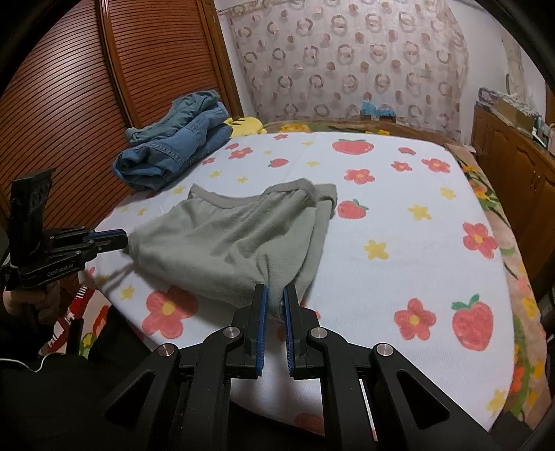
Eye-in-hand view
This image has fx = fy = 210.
farther from lens, pixel (x=165, y=102) or pixel (x=197, y=150): pixel (x=165, y=102)
distance from pixel (x=107, y=287) to pixel (x=177, y=330): 15 centimeters
farthest of pixel (x=461, y=201) and pixel (x=177, y=330): pixel (x=461, y=201)
distance from camera to pixel (x=206, y=348): 7 centimeters
3D dist pixel (x=165, y=102) to pixel (x=206, y=348): 117 centimeters
viewer distance to pixel (x=107, y=287): 22 centimeters
distance camera to pixel (x=419, y=255): 17 centimeters
distance between pixel (x=461, y=201) and pixel (x=419, y=255): 13 centimeters
